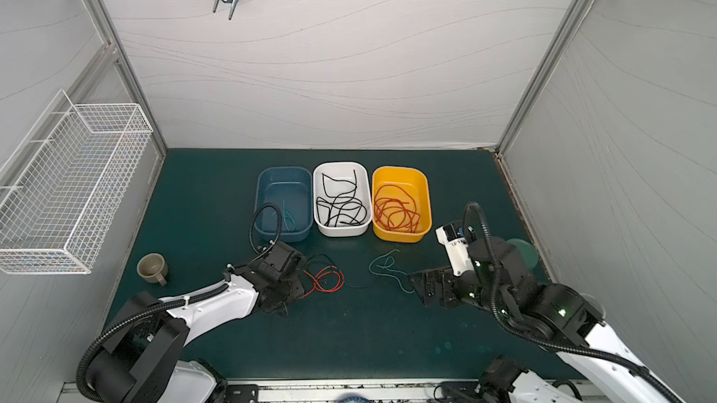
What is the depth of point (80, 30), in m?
0.878
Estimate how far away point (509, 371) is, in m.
0.666
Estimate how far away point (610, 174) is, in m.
0.817
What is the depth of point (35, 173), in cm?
66.4
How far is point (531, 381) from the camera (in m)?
0.636
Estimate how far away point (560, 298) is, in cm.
50.3
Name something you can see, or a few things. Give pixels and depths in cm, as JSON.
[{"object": "green cable", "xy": [392, 277], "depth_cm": 93.2}, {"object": "black cable in white bin", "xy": [339, 205], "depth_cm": 106.9}, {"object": "red cable in yellow bin", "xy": [396, 210], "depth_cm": 107.0}, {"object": "yellow plastic bin", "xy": [401, 196], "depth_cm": 111.3}, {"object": "beige mug", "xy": [152, 267], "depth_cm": 93.4}, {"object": "white plastic bin", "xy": [342, 207], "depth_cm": 106.9}]
